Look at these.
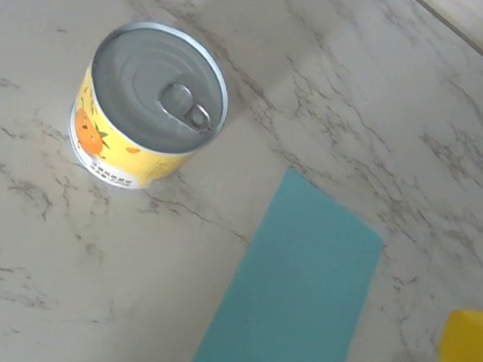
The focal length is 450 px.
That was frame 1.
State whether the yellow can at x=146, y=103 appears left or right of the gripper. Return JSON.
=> {"answer": "left"}
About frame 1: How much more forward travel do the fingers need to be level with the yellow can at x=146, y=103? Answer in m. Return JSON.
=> {"answer_m": 0.148}
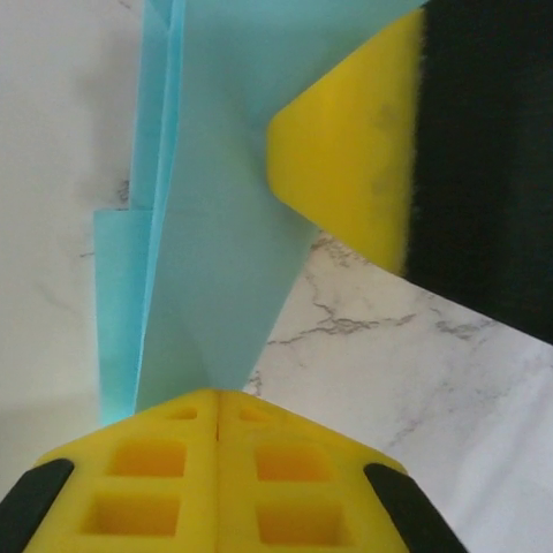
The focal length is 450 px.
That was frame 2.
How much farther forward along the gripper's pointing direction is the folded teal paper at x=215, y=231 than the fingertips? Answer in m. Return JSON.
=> {"answer_m": 0.017}
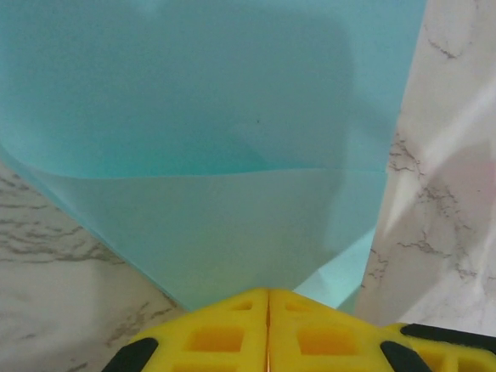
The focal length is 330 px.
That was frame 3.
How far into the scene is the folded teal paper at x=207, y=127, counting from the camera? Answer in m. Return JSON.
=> {"answer_m": 0.072}
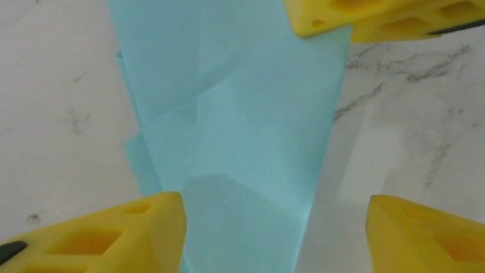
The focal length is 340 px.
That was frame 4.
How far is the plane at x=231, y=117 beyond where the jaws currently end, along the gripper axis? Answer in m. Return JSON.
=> {"answer_m": 0.034}
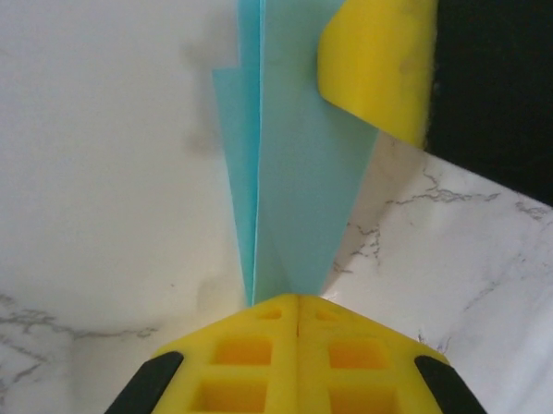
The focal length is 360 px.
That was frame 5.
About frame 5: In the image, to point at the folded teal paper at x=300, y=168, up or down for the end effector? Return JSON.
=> {"answer": "up"}
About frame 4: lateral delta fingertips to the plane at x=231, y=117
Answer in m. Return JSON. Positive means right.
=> {"right_m": -0.016}
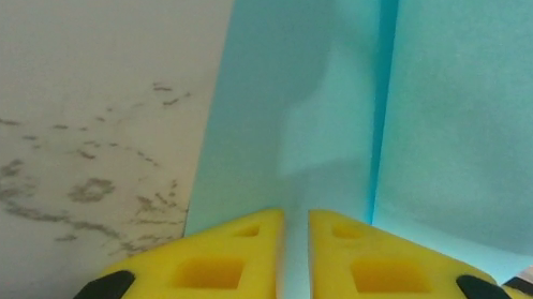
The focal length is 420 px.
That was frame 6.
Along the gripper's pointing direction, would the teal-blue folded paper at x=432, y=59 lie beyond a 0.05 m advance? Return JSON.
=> {"answer": false}
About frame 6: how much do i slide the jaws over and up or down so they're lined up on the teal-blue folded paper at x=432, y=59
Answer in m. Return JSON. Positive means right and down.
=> {"right_m": 0.031, "down_m": -0.034}
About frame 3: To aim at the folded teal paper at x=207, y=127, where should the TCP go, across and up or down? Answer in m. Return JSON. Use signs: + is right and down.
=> {"right_m": -0.014, "down_m": -0.051}
